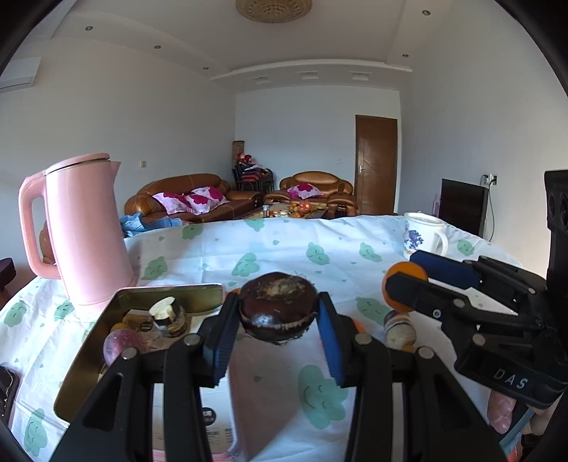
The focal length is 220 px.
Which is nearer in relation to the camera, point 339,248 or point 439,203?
point 339,248

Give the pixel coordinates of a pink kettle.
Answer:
[83, 235]

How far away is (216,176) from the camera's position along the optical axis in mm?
3678

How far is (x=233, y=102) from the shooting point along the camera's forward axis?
4130 mm

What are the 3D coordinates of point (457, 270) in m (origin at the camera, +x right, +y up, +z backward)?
(0.128, -0.020, -0.114)

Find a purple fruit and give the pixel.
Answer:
[119, 347]

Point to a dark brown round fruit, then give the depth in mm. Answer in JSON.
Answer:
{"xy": [278, 306], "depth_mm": 99}

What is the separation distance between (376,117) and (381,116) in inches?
3.95

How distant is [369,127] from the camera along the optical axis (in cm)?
364.0

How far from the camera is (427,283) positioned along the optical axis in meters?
0.101

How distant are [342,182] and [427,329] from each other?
3.872 m

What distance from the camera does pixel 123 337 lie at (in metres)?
0.146

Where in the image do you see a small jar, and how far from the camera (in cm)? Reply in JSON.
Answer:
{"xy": [167, 316], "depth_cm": 20.2}

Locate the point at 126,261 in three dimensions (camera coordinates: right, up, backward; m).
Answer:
(-0.252, -0.030, -0.297)

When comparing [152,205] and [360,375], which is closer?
[360,375]

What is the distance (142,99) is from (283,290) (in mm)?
3301

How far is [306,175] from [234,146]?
1.833m

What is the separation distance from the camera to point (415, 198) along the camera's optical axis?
3006mm

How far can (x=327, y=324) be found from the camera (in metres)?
0.093

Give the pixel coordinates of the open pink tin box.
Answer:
[89, 359]

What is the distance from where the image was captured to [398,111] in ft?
10.877

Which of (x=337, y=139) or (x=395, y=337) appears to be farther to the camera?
(x=337, y=139)
